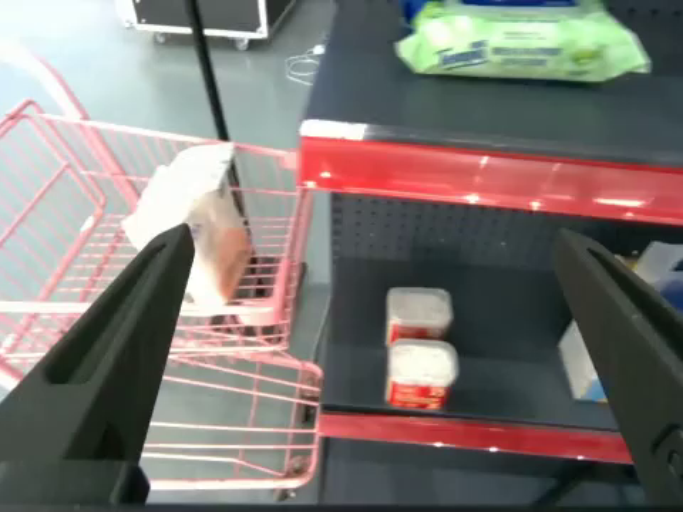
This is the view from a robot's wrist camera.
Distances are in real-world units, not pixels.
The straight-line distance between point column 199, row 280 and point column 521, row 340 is 50 centimetres.
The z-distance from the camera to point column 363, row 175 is 34 centimetres.
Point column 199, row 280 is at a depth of 61 centimetres.
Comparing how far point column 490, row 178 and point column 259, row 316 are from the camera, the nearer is point column 490, row 178.
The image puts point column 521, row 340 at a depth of 73 centimetres.
